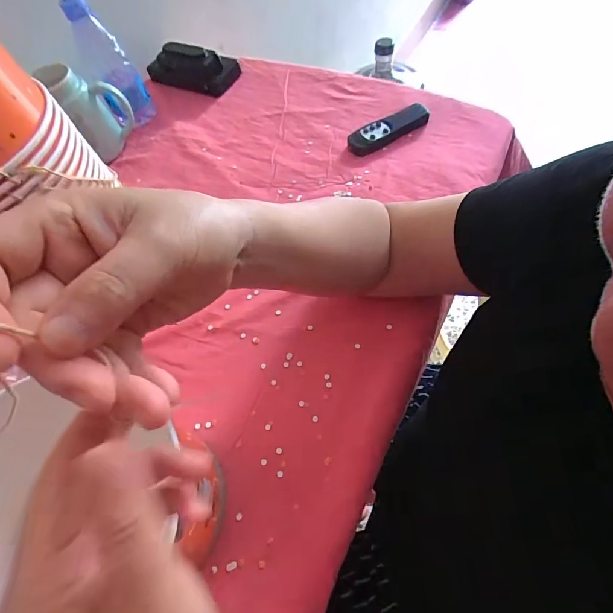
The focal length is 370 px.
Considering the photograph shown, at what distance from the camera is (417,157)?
480 millimetres

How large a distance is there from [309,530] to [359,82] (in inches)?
23.70

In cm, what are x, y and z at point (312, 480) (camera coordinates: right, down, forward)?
(0.5, 14.9, 31.8)

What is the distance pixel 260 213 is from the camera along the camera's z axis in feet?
0.670

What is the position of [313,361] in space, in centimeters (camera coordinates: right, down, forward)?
(0.7, 5.4, 36.6)

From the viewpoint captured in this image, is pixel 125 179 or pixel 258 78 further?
pixel 258 78

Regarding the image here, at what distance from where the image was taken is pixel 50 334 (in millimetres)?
117

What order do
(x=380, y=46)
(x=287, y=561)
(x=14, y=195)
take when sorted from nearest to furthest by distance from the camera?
(x=14, y=195)
(x=287, y=561)
(x=380, y=46)

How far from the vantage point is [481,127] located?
49.7 cm

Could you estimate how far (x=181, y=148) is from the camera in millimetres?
547

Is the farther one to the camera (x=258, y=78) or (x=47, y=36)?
(x=258, y=78)

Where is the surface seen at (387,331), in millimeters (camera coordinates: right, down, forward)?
(81, 25, 369)

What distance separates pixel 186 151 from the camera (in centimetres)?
54.1

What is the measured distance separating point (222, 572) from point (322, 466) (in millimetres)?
110

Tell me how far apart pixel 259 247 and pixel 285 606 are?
0.898ft

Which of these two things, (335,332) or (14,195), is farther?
(335,332)

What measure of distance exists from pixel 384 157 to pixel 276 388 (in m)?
0.328

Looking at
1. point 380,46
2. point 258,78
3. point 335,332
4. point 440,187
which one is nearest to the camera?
point 335,332

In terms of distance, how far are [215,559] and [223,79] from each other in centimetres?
68.8

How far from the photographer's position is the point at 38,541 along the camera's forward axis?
12.6 cm

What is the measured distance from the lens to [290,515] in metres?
0.307

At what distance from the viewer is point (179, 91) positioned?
622 mm

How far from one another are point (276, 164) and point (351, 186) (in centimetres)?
11.6
